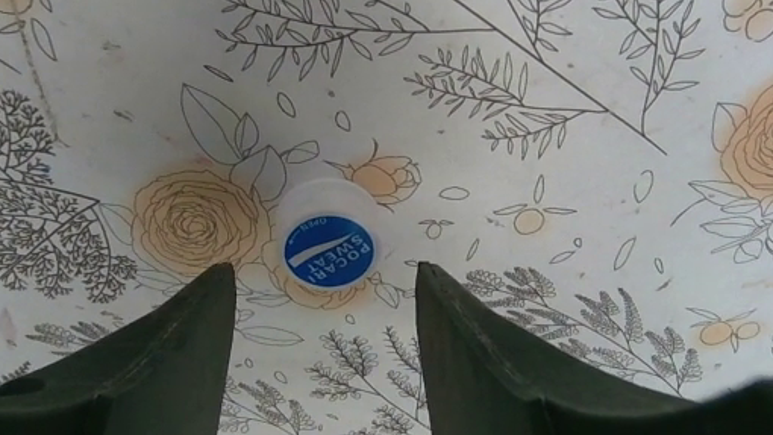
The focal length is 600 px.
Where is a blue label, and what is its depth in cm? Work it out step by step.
Location: (328, 250)
Opposite edges: (284, 251), (373, 251)
Size in pixels = 373 - 284 = 89 px
True size: about 2.4 cm
Distance from the camera = focal length * true size / size in pixels = 600 * 2.4 / 89 = 16.2 cm
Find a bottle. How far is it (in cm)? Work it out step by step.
Location: (328, 220)
Opposite edges: (328, 179), (328, 290)
Size in pixels = 290 - 179 = 111 px
True size: about 3.1 cm
Distance from the camera = focal length * true size / size in pixels = 600 * 3.1 / 111 = 16.8 cm
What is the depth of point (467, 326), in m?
0.100
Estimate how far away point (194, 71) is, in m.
0.150
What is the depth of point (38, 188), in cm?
16.7
